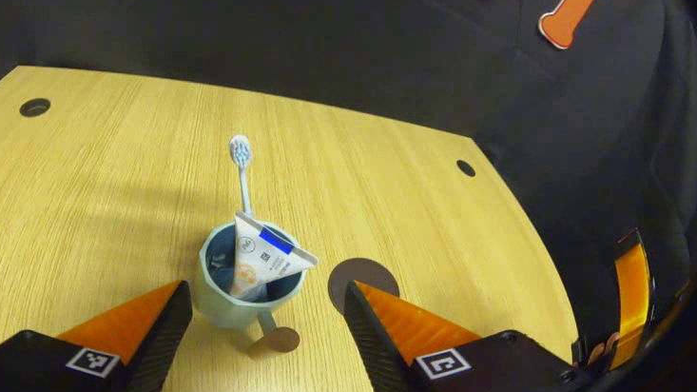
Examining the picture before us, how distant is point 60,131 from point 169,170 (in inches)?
7.96

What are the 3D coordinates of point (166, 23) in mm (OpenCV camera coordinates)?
(-274, -313, 346)

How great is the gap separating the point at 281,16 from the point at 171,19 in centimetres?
18.3

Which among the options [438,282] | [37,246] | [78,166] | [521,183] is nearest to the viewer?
[37,246]

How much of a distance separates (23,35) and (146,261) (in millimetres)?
556

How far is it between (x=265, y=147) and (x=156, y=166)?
0.176 m

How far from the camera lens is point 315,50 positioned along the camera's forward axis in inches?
18.49

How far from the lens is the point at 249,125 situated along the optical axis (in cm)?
47.7

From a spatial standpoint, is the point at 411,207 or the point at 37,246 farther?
the point at 411,207

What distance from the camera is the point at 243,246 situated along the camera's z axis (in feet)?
0.521

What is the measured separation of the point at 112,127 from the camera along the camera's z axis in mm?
342

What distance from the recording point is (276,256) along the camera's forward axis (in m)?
0.156

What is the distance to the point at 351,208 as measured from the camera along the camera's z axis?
453 millimetres

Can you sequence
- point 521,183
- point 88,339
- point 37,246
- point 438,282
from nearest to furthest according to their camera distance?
1. point 88,339
2. point 37,246
3. point 438,282
4. point 521,183

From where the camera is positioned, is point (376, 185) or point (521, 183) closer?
point (376, 185)

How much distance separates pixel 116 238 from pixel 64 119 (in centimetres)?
26.6

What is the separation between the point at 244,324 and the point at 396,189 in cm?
37.0

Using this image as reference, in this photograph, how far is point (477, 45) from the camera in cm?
51.7

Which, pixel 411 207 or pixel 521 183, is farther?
pixel 521 183

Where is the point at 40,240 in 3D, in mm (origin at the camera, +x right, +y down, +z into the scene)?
(-316, 73, 197)

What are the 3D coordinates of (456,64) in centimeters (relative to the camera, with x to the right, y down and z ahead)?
(24.5, -29.2, 55.6)

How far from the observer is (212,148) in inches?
16.01

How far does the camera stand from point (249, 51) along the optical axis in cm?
44.2
